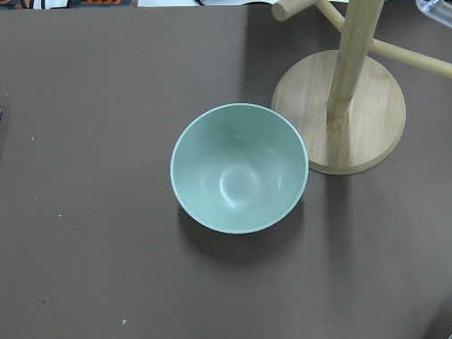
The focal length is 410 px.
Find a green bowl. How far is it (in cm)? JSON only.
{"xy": [239, 158], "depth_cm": 44.8}
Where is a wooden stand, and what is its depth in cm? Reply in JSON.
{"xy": [338, 96], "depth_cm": 41.2}
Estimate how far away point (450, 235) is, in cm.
43.1
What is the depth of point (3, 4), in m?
0.612
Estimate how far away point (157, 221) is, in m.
0.447
